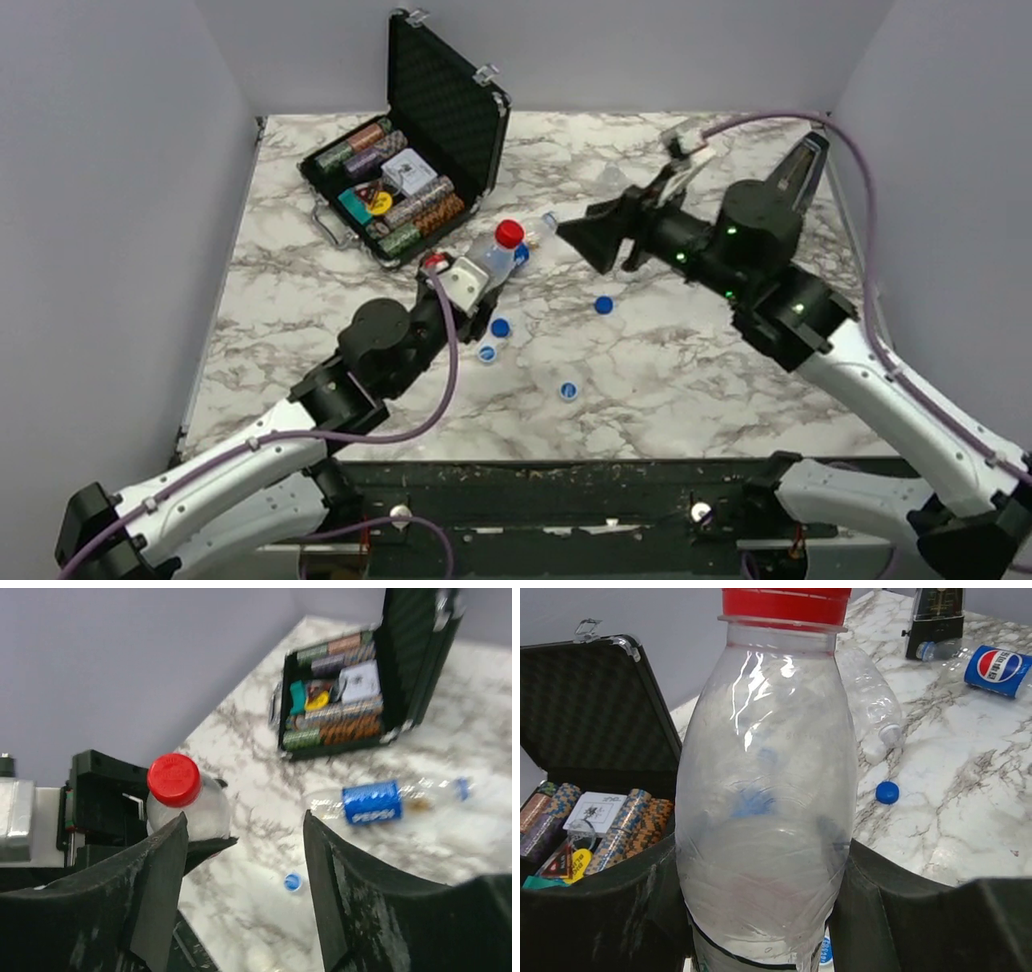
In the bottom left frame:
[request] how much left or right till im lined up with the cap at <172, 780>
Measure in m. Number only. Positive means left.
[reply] +0.044
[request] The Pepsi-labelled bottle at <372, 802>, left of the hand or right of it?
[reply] right
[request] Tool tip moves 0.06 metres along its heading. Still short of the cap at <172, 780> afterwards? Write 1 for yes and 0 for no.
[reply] 0
